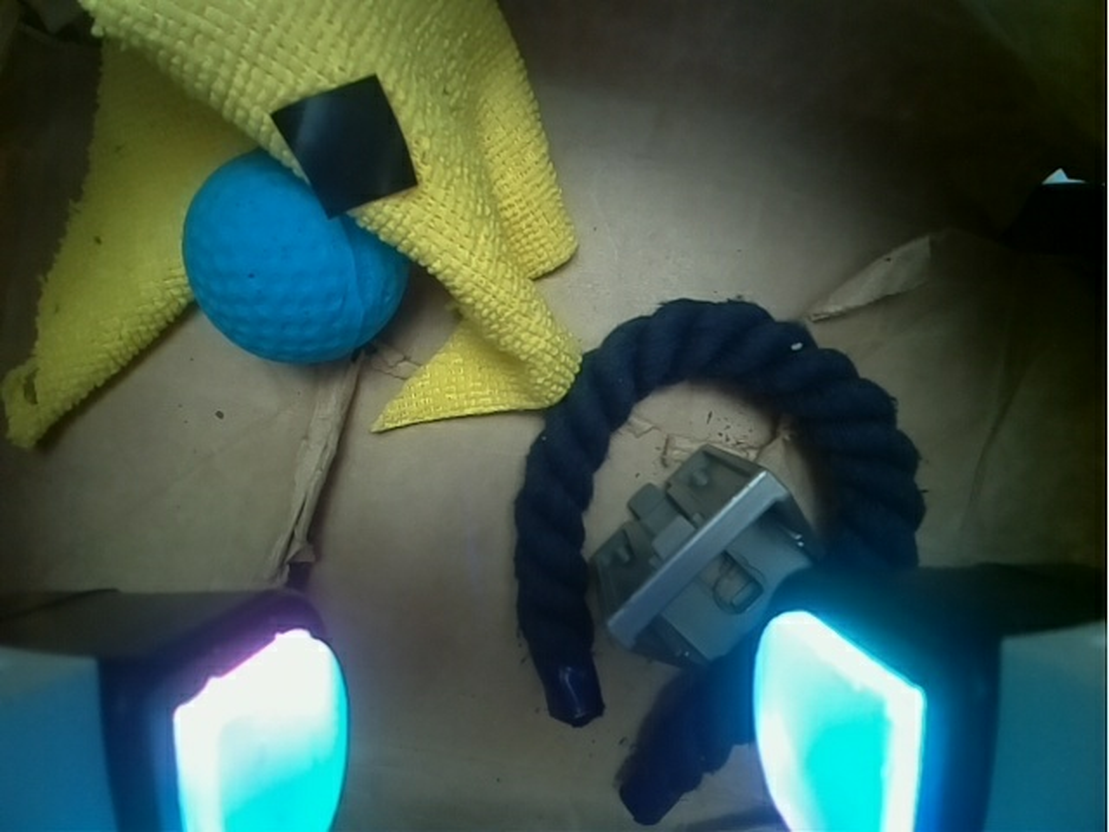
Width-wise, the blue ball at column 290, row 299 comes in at 0.041 meters.
